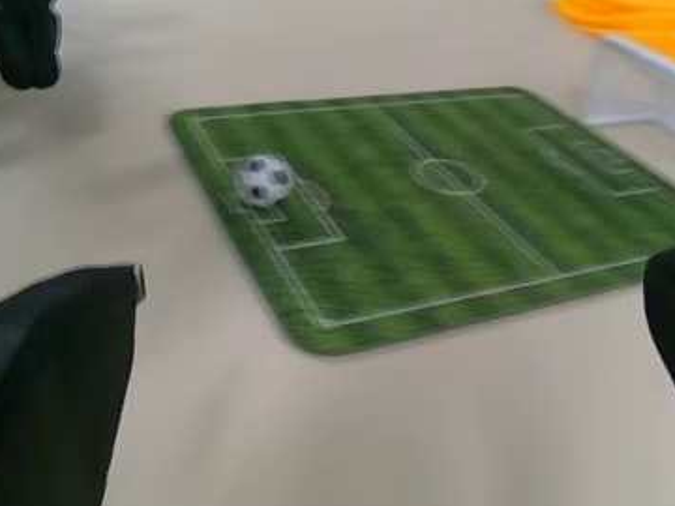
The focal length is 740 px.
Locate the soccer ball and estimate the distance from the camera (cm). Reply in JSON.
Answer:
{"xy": [263, 180], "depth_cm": 32.5}

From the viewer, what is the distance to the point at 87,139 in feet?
1.211

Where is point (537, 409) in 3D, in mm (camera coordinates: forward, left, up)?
(239, -65, -51)

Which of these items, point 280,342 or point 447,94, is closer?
point 280,342

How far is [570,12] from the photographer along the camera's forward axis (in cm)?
65.4

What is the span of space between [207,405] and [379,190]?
15.7cm

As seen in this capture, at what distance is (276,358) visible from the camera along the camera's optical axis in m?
0.251

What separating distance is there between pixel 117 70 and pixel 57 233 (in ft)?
0.586

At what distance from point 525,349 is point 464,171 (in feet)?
0.453

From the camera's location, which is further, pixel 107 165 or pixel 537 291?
pixel 107 165

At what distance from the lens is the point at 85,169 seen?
0.346 meters

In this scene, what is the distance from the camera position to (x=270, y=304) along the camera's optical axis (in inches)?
10.76

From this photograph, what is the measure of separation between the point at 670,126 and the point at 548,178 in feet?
0.439

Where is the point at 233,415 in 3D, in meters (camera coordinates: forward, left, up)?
(0.228, 0.032, -0.049)

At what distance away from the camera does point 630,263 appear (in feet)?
1.048

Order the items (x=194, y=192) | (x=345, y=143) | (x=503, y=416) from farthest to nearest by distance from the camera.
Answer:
(x=345, y=143) → (x=194, y=192) → (x=503, y=416)

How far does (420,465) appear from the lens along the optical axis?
216 millimetres

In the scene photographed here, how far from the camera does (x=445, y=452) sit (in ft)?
0.726
